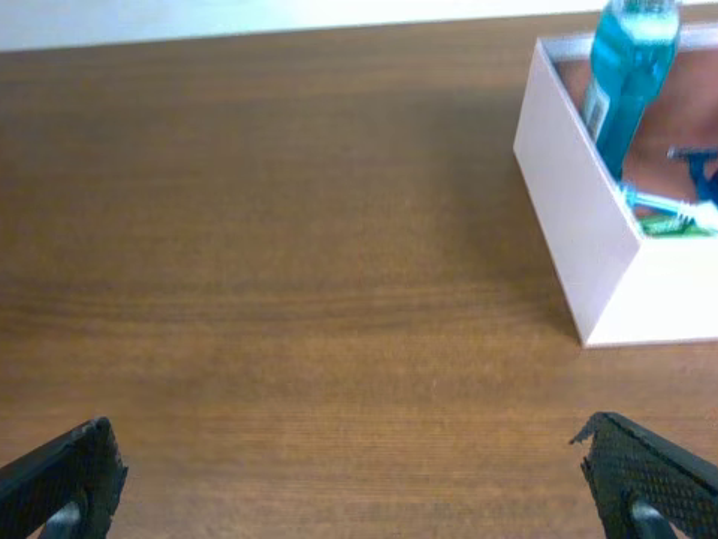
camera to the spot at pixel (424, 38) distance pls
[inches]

21.2 in

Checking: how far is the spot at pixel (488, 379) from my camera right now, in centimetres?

27.8 cm

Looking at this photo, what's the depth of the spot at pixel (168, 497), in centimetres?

25.2 cm

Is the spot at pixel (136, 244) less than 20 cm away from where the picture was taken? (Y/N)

N

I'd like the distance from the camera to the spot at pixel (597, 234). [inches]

10.1 in

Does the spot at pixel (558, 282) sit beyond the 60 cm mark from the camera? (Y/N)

N

